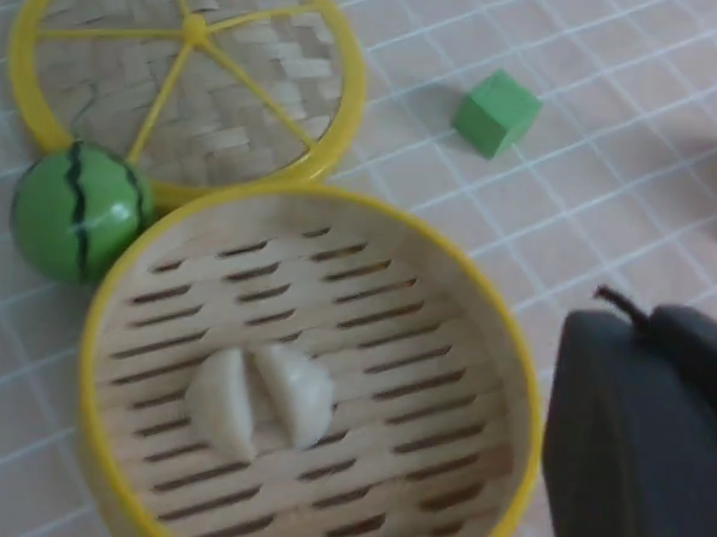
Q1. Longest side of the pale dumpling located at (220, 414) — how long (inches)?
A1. 1.9

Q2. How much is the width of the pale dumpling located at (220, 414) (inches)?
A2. 1.2

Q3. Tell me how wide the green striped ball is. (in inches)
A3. 2.8

